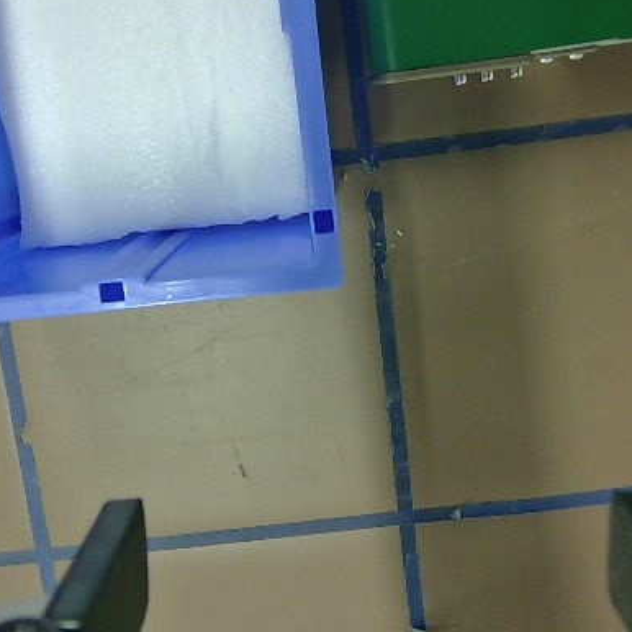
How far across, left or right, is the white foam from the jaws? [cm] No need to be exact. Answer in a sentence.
It comes to 11 centimetres to the left.

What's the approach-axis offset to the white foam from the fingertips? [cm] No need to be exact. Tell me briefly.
Approx. 25 centimetres.

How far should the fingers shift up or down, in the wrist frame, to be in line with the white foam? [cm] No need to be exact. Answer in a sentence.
Nudge it 13 centimetres up.

